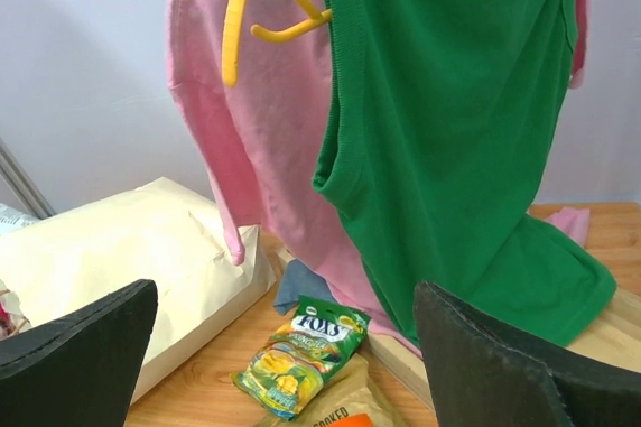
Input: which way from the gripper is the tan packet near (351,393) in the image, left or right?
Output: right
Input: Suppose the gripper extends 50 mm forward. Do the fingertips end up short of the point level with the tan packet near (351,393)? Yes or no?
Output: yes
Input: From the tan packet near (351,393), in which camera directions and by how much does the green packet near (306,352) lie? Left/right, up/down, forward/back please. I need it in millimeters.
Output: 48 left / 33 up / 46 forward
